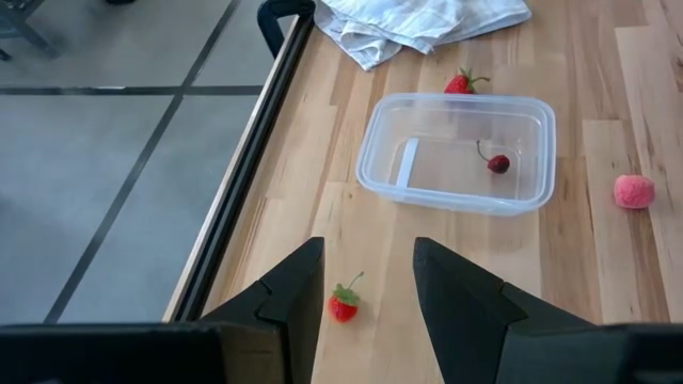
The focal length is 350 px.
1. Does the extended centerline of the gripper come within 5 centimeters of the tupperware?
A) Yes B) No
B)
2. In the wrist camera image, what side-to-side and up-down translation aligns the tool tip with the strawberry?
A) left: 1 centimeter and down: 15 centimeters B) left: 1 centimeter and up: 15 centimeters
A)
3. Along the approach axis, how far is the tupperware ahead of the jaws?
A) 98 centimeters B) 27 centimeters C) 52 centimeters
B)
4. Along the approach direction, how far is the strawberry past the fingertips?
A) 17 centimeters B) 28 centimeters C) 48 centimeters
A)
